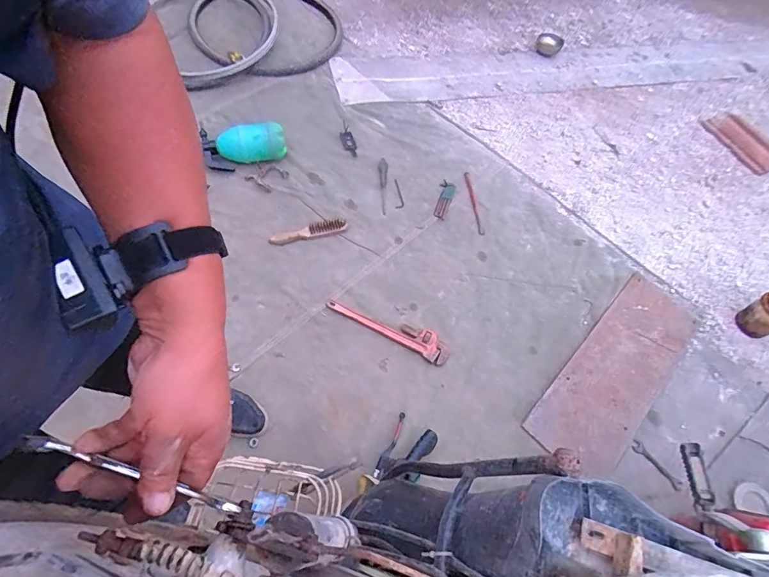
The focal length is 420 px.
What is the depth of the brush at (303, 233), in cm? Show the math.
Edge pixels: (268, 241), (347, 222)
Actual size across the line of sight ~ 26.7 cm
Size in the image = sqrt((347 - 268)**2 + (241 - 222)**2) = 81 px
Distance from the camera = focal length * actual size / size in the image = 420 * 26.7 / 81 = 138.4 cm
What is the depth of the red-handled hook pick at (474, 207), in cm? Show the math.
Edge pixels: (465, 172), (482, 235)
Actual size across the line of sight ~ 23.7 cm
Size in the image = sqrt((482 - 465)**2 + (235 - 172)**2) = 65 px
Distance from the camera = focal length * actual size / size in the image = 420 * 23.7 / 65 = 153.1 cm
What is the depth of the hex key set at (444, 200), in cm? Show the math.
Edge pixels: (449, 182), (440, 219)
Actual size across the line of sight ~ 13.7 cm
Size in the image = sqrt((449 - 440)**2 + (219 - 182)**2) = 38 px
Distance from the camera = focal length * actual size / size in the image = 420 * 13.7 / 38 = 151.4 cm
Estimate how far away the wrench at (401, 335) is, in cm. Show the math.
Edge pixels: (330, 300), (445, 362)
Actual size across the line of sight ~ 39.7 cm
Size in the image = sqrt((445 - 330)**2 + (362 - 300)**2) = 131 px
Distance from the camera = focal length * actual size / size in the image = 420 * 39.7 / 131 = 127.3 cm
